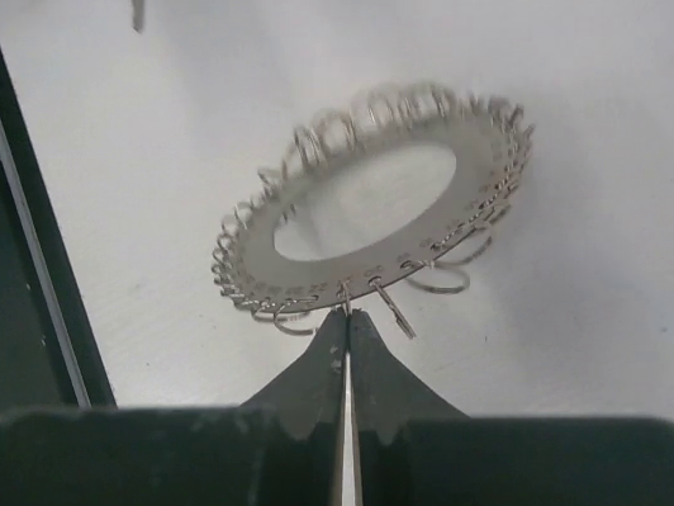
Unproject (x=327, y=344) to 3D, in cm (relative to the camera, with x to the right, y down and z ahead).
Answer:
(-0.2, 2.1, 11.4)

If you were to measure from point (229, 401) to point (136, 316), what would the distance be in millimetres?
82

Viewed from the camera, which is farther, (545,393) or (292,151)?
(292,151)

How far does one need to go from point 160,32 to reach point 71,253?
6.08 inches

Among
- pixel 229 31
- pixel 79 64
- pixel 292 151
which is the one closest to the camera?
pixel 292 151

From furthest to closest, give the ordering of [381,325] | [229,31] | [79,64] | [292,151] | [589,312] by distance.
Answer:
[79,64] > [229,31] > [292,151] > [381,325] > [589,312]

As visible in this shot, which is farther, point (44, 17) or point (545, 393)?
point (44, 17)

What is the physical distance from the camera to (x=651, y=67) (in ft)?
0.75

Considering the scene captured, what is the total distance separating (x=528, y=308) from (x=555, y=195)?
0.185 ft

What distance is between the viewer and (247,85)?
298 millimetres

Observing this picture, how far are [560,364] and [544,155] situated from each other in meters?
0.10

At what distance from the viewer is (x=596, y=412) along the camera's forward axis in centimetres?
22.4

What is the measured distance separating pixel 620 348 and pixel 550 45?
0.15m

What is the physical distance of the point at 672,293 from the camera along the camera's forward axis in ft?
0.71

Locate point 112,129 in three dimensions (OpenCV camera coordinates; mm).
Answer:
(-147, -80, 328)

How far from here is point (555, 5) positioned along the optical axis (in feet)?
0.80

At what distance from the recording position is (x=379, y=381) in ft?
0.30

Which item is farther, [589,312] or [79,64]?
[79,64]

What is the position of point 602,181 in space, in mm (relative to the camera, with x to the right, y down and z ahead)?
(126, -34, 231)

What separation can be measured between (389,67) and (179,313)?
0.614 ft

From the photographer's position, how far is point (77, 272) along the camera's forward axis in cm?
32.7

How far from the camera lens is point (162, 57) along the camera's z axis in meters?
0.32

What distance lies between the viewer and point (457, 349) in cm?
24.6
